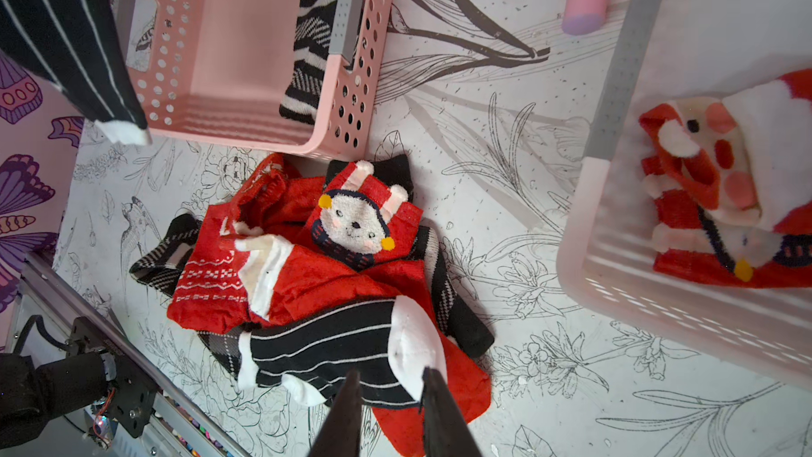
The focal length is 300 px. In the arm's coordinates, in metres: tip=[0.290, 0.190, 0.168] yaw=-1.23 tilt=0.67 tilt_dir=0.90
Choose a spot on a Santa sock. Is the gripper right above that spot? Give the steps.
Santa sock: pixel (731, 178)
Going straight down, the gripper lands at: (467, 308)
Error right in the picture ~ 0.148 m
Error up in the picture ~ 0.078 m
Picture right, in the arm's axes = (cos(yaw), sin(yaw)) = (cos(-1.23), sin(-1.23)) = (0.334, -0.942)
Picture up, in the arm's axes = (-sin(yaw), cos(yaw)) = (0.942, 0.334)
Move = error right * picture right + error up * picture up = 0.148 * (0.334, -0.942) + 0.078 * (0.942, 0.334) = (0.123, -0.113) m
Goal = tip + move = (0.290, 0.190) + (0.123, -0.113) = (0.413, 0.077) m
Length of the move = sqrt(0.123**2 + (-0.113)**2) = 0.167 m
Lined up (within 0.02 m)? 0.167 >= 0.02, so no
